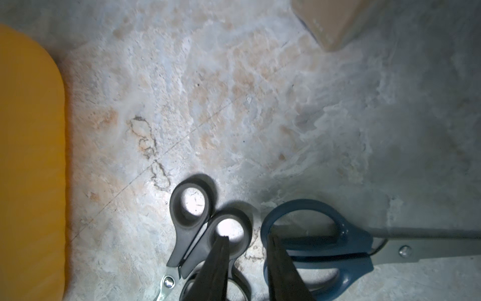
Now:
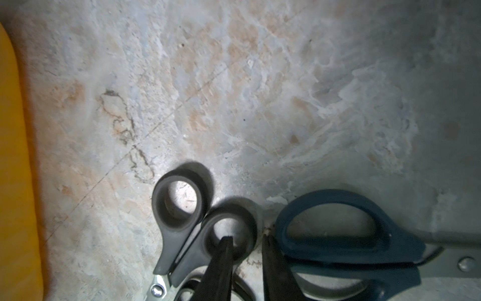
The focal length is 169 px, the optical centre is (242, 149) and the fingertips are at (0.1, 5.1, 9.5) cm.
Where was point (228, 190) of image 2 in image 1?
[230, 196]
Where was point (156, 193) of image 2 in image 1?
[173, 197]
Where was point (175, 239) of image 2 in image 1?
[186, 236]
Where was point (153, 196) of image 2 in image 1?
[171, 200]
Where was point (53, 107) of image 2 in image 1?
[90, 128]
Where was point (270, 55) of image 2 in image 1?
[264, 95]
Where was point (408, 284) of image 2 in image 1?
[365, 271]
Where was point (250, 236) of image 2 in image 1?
[246, 234]
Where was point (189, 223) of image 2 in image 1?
[198, 223]
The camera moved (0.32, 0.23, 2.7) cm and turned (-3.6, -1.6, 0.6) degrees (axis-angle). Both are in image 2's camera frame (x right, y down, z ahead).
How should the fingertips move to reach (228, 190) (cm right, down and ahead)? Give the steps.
In image 1: (230, 196)
Lens distortion: small
Without the rotation = (230, 196) rotated by (3.6, 1.6, -0.6) degrees = (235, 185)
Shift in x = 235 - 228 = 7 px, too small to triangulate
Depth by eye ≈ 9.8 cm
Right of the camera = (x - centre x) · depth / focal length = (228 - 242) · 9.8 / 169 = -0.8 cm
Down from the camera = (y - centre y) · depth / focal length = (190 - 149) · 9.8 / 169 = 2.4 cm
From the fingertips = (right, down, depth) - fingertips = (-0.8, 2.4, 9.8) - (0.1, 5.1, 9.5) = (-0.9, -2.7, 0.3) cm
Between the fingers? no
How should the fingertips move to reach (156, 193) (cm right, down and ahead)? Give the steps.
In image 1: (173, 197)
Lens distortion: small
Without the rotation = (173, 197) rotated by (3.6, 1.6, -0.6) degrees = (180, 186)
Shift in x = 180 - 156 = 24 px
Pixels from centre = 180 - 242 = -62 px
Depth = (focal length · move right - pixels from centre · move ahead) / shift = (169 · 0.32 - (-62) · 2.7) / 24 = (54.08 - (-167.4)) / 24 = 221.48 / 24 = 9.2 cm
Right of the camera = (x - centre x) · depth / focal length = (156 - 242) · 9.2 / 169 = -4.7 cm
Down from the camera = (y - centre y) · depth / focal length = (193 - 149) · 9.2 / 169 = 2.4 cm
From the fingertips = (right, down, depth) - fingertips = (-4.7, 2.4, 9.2) - (0.1, 5.1, 9.5) = (-4.8, -2.7, -0.3) cm
Between the fingers? no
